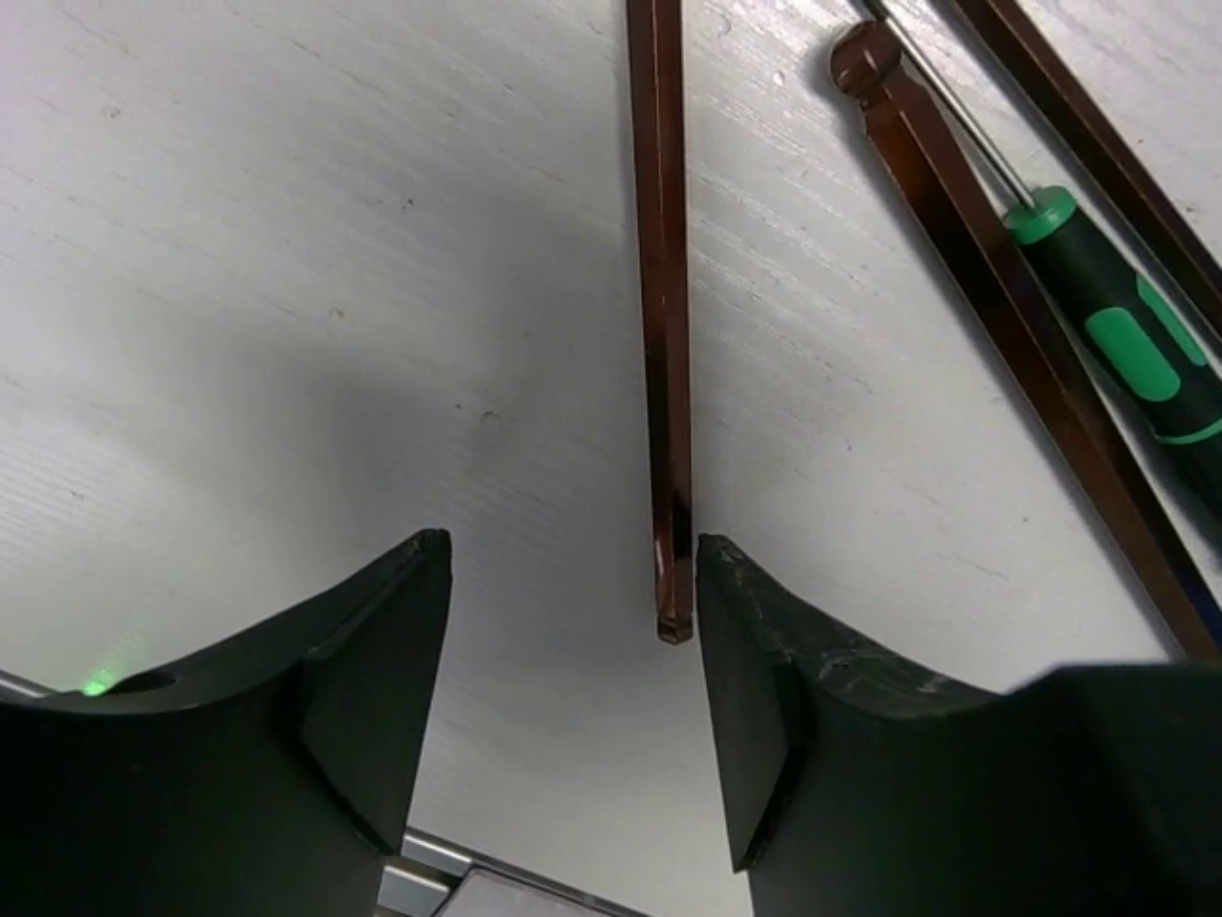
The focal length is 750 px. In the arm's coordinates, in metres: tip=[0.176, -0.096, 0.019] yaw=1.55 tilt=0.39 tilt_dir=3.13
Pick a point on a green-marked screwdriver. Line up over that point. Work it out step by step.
Green-marked screwdriver: at (1110, 304)
Spot straight below the gripper: (572, 520)
Offset right in the image ≈ 0.088 m
Offset up in the image ≈ 0.051 m
Image right, in the arm's axes = (cos(yaw), sin(yaw)) = (cos(1.55), sin(1.55)) = (0.021, 1.000)
Image up, in the arm's axes = (-sin(yaw), cos(yaw)) = (-1.000, 0.021)
Move = offset right × image right + offset up × image up = 0.088 × (0.021, 1.000) + 0.051 × (-1.000, 0.021) = (-0.049, 0.089) m
New position = tip + move = (0.176, -0.096) + (-0.049, 0.089) = (0.127, -0.007) m
Distance to move = √((-0.049)² + 0.089²) = 0.102 m
Already lined up (within 0.02 m)? 0.102 ≥ 0.02, so no
